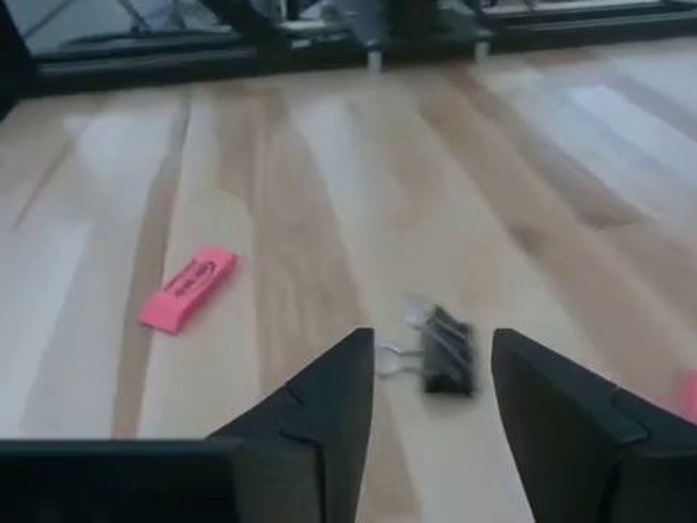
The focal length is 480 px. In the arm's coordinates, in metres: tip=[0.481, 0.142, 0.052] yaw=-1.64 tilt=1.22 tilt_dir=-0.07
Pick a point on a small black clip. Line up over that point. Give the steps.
Small black clip: at (443, 356)
Going straight down, the gripper lands at: (421, 481)
Error right in the picture ≈ 0.010 m
Error up in the picture ≈ 0.040 m
Picture right, in the arm's axes = (cos(yaw), sin(yaw)) = (cos(-1.64), sin(-1.64)) = (-0.069, -0.998)
Picture up, in the arm's axes = (-sin(yaw), cos(yaw)) = (0.998, -0.069)
Move = error right · picture right + error up · picture up = 0.010 · (-0.069, -0.998) + 0.040 · (0.998, -0.069) = (0.039, -0.013) m
Goal = tip + move = (0.481, 0.142) + (0.039, -0.013) = (0.520, 0.129) m
Distance to move = √(0.039² + (-0.013)²) = 0.041 m
Lined up to begin with (within 0.02 m)? 0.041 ≥ 0.02, so no
